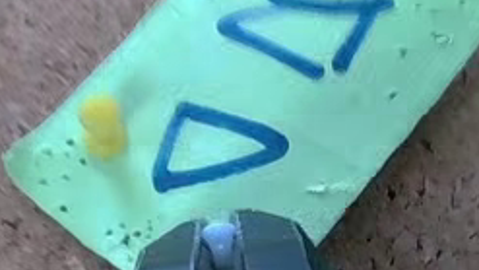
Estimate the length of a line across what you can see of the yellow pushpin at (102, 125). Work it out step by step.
True size ≈ 1.2 cm
Opposite edges: (94, 95), (111, 157)
Size in pixels = sqrt((111 - 94)^2 + (157 - 95)^2) = 64 px
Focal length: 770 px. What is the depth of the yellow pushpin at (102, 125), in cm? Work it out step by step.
Depth = focal length * true size / size in pixels = 770 * 1.2 / 64 = 14.4 cm
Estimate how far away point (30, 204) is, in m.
0.13
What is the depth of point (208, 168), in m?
0.13
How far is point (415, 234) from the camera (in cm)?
12.0
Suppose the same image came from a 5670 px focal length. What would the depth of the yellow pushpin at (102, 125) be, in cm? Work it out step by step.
Depth = focal length * true size / size in pixels = 5670 * 1.2 / 64 = 106.3 cm
